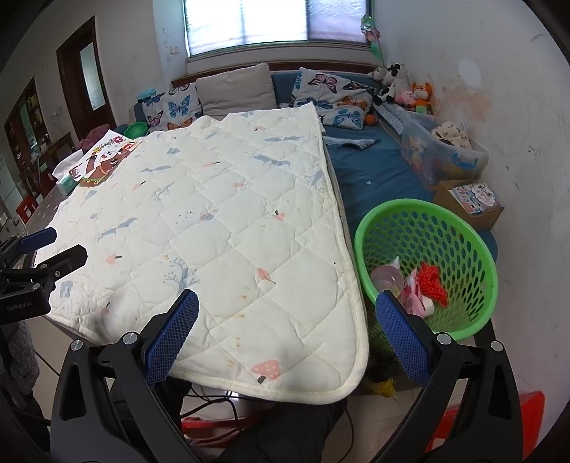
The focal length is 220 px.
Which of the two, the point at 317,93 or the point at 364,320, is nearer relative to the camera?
the point at 364,320

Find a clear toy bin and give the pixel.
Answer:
[442, 152]

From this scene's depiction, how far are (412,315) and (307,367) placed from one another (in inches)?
5.15

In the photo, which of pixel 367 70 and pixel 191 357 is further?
pixel 367 70

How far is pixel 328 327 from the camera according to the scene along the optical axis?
196mm

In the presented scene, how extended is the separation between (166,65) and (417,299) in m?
2.462

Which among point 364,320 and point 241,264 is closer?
point 364,320

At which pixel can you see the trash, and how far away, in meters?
[409,285], 0.386 meters

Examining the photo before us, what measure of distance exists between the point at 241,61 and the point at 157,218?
2322mm

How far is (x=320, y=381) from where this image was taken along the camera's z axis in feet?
0.521

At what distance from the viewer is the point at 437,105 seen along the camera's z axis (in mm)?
927

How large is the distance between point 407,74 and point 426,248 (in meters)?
1.462

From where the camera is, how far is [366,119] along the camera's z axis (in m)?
1.360

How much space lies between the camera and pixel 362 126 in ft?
4.307

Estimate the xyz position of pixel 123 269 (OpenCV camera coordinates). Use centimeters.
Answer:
(-23.5, 5.7, 24.9)

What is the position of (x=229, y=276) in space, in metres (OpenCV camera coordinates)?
(-0.066, 0.054, 0.241)

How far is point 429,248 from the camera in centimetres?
39.7

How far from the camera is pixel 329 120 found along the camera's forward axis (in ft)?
4.391

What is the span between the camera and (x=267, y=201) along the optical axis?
0.331 m
